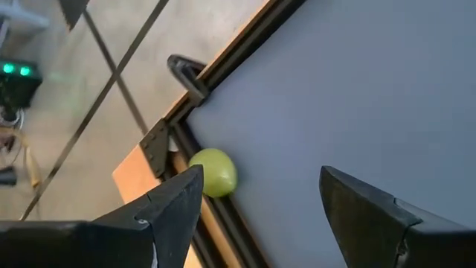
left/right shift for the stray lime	4 cm to the left
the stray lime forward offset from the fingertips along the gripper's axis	13 cm
